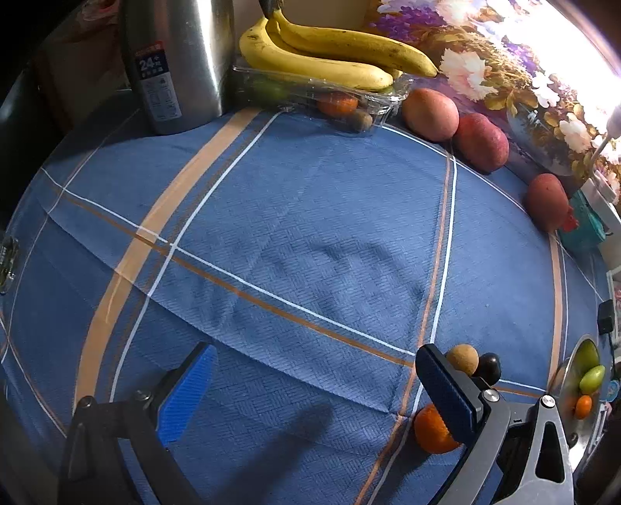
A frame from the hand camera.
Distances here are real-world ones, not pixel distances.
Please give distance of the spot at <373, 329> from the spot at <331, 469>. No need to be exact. Just about 10 centimetres.
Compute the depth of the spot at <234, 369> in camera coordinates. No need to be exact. The spot at <234, 369> sits about 13 centimetres away.
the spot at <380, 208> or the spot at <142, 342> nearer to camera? I'd say the spot at <142, 342>.
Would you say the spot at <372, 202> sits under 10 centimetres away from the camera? no
